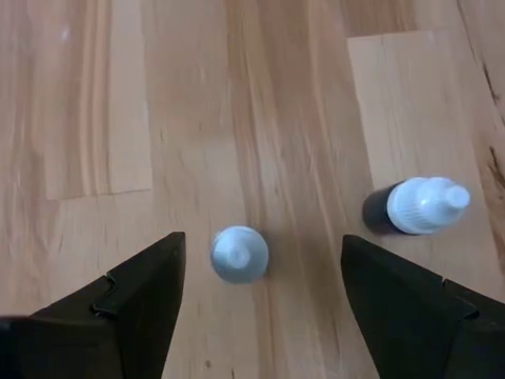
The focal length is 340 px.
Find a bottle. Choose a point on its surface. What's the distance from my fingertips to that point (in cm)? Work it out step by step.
Where the fingertips would meet: pixel (270, 252), depth ≈ 11.0 cm
Bottle: pixel (420, 205), depth ≈ 9.6 cm
Forward = object depth - fingertip depth = 9.6 - 11.0 = -1.4 cm
Right of the fingertips ≈ 4.1 cm
Down from the fingertips ≈ -1.5 cm
Total distance = √(forward² + right² + down²) = √((-1.4)² + 4.1² + (-1.5)²) = 4.6 cm
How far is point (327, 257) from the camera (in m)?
0.133
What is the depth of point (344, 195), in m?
0.137
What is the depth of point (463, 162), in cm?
13.8
